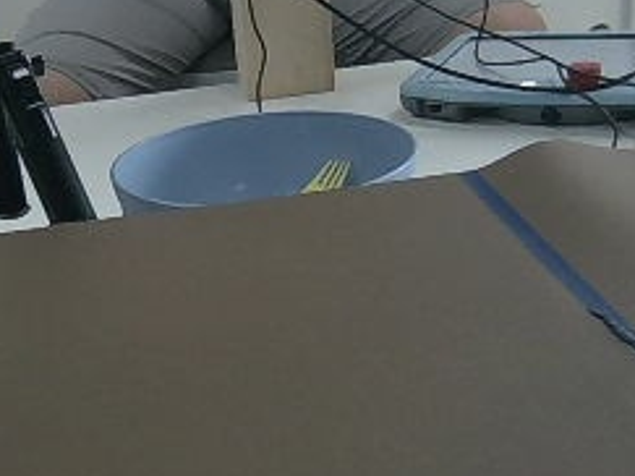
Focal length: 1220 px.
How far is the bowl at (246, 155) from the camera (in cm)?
79.3
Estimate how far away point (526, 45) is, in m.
1.212
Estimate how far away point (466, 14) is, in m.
1.409
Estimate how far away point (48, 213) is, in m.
0.721
